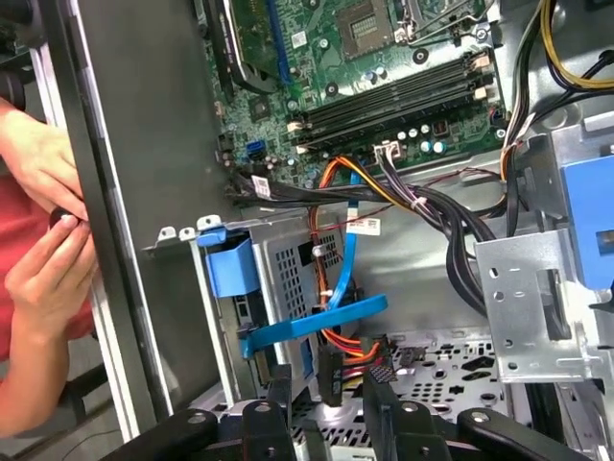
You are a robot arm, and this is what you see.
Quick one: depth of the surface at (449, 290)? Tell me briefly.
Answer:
The camera is separated from the surface at (449, 290) by 0.322 m.
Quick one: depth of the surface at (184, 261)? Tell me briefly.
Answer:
The camera is separated from the surface at (184, 261) by 0.299 m.
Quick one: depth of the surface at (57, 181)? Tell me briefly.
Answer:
The camera is separated from the surface at (57, 181) by 0.440 m.
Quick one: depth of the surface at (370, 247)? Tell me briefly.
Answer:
The camera is separated from the surface at (370, 247) by 0.347 m.
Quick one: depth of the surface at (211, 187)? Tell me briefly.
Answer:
The camera is separated from the surface at (211, 187) by 0.348 m.
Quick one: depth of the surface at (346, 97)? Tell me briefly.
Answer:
The camera is separated from the surface at (346, 97) by 0.322 m.
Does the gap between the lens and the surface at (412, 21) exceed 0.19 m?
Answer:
yes
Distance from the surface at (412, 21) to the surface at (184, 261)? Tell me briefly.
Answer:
Taking depth into account, the surface at (184, 261) and the surface at (412, 21) are 0.254 m apart.
